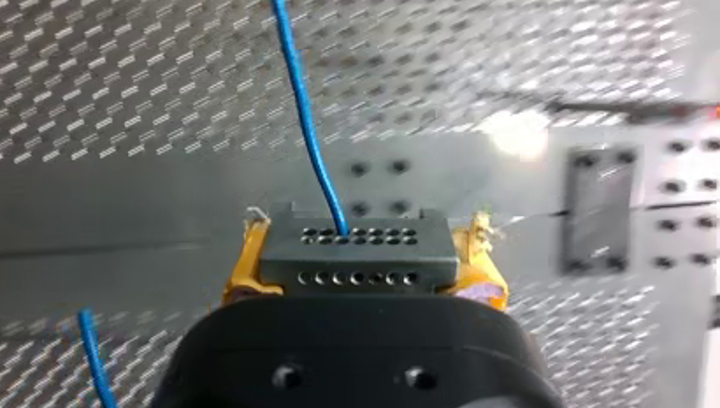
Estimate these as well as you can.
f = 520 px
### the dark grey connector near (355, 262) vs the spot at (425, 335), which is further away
The dark grey connector near (355, 262)

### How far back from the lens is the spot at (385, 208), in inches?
15.7 in

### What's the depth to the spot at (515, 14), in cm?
37.6 cm

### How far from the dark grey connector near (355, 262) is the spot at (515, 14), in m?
0.320 m

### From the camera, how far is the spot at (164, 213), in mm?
388 mm

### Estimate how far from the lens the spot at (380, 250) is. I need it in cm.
11.8 cm

